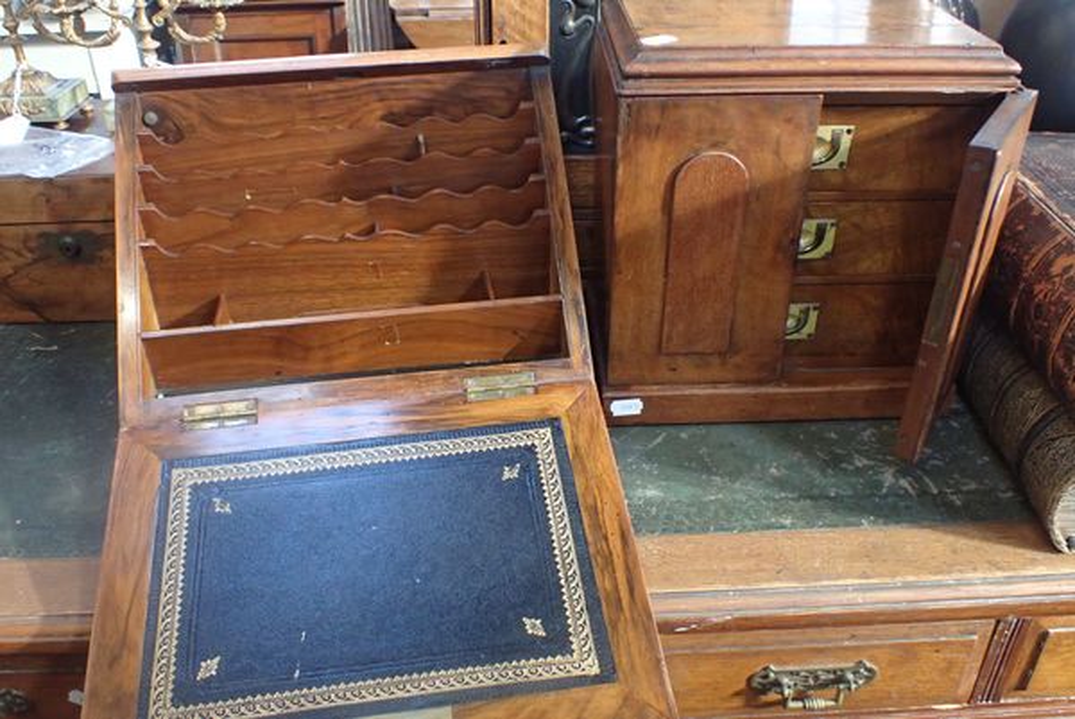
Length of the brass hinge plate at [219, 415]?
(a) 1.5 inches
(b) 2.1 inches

b

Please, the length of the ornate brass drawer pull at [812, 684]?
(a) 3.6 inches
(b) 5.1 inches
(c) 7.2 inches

a

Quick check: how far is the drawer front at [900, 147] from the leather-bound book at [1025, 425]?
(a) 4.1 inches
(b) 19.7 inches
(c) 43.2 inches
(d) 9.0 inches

d

